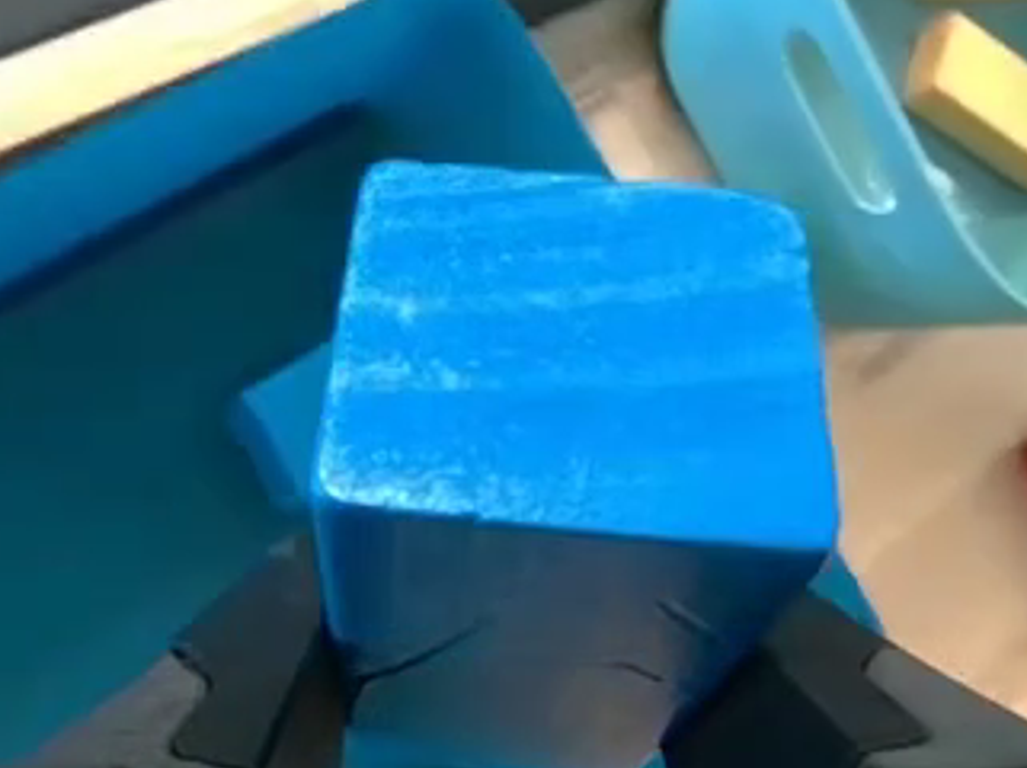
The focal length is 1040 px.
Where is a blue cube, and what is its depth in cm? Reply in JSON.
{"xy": [577, 481], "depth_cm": 6.3}
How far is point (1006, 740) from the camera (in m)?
0.064
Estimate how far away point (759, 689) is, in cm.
7.5
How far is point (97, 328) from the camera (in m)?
0.242
